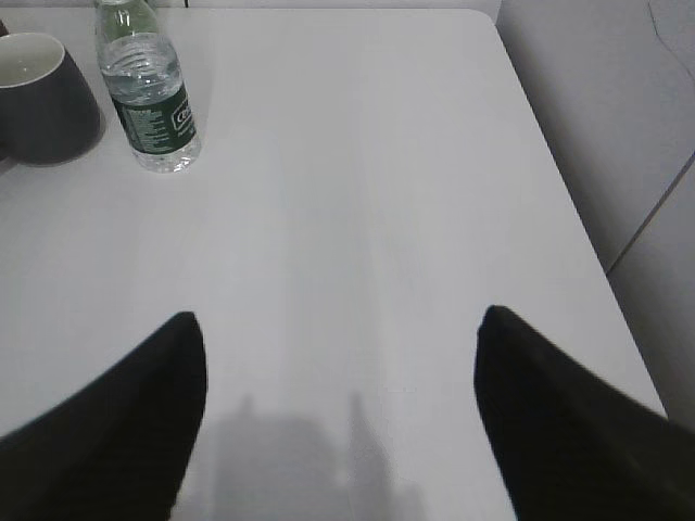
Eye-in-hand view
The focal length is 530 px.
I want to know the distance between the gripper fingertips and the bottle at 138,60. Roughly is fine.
14 in.
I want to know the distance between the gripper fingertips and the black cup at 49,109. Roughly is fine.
16 in.
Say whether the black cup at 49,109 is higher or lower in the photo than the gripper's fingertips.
Higher.
